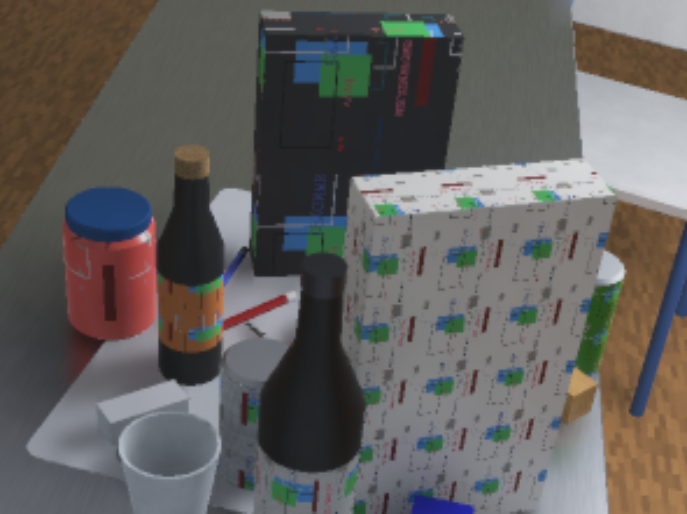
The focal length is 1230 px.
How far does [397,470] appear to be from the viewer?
974mm

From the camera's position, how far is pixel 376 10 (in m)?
1.97

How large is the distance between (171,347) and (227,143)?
48.6cm

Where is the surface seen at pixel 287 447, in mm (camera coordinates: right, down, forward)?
(-39, 133, 849)

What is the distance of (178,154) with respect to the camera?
1.05 m

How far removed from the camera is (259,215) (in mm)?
1277

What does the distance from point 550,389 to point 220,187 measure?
0.62 meters

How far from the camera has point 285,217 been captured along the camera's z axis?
1.28 metres

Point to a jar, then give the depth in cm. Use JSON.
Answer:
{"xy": [110, 263], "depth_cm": 115.0}

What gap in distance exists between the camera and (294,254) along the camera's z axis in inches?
51.61

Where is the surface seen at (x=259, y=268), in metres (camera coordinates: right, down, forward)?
(-0.089, 0.013, 1.314)

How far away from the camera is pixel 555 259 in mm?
899

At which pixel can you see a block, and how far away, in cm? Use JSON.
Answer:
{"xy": [136, 405], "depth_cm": 108.7}

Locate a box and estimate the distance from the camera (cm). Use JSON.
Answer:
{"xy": [466, 329], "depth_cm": 91.1}

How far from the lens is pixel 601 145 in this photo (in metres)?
2.22
